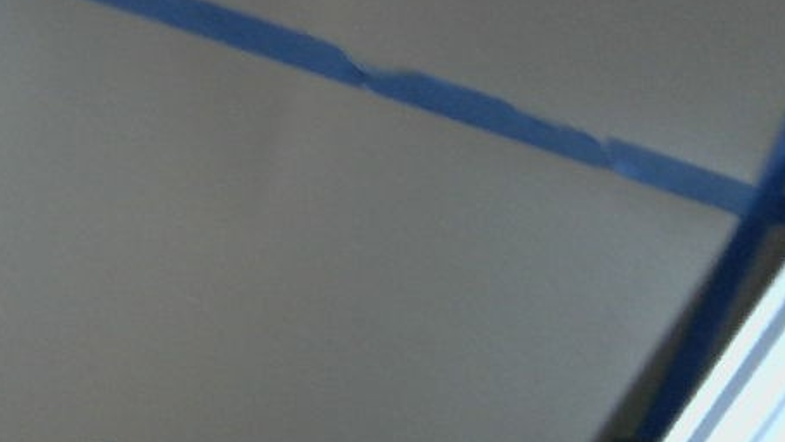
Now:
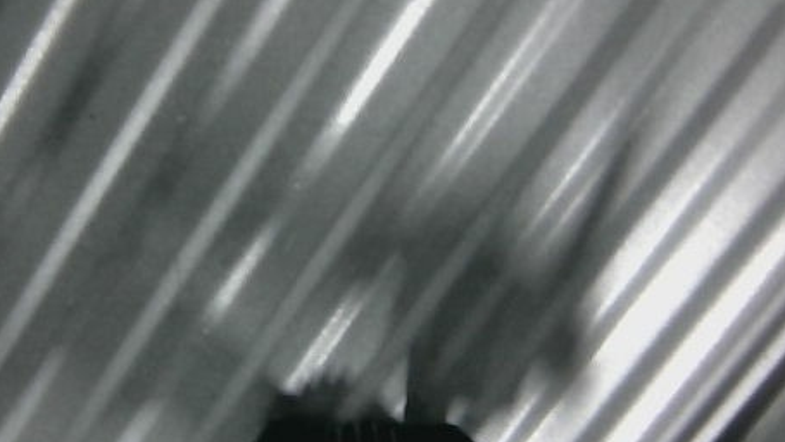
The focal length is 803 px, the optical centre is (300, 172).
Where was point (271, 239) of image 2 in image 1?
out of view
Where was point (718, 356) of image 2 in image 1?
out of view
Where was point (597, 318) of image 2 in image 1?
out of view
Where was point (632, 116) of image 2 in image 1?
out of view
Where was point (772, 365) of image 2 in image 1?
out of view
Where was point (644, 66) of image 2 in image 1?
out of view
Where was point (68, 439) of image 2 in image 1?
out of view
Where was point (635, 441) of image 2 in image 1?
out of view
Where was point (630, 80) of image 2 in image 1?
out of view
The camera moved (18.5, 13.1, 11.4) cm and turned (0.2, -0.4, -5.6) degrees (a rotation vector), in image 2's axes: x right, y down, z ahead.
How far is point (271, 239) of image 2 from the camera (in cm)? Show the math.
Match in image 1: out of view, so can't triangulate
Depth by eye: about 14.2 cm
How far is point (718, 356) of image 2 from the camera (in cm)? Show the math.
Match in image 1: out of view, so can't triangulate
Depth by eye: about 14.5 cm
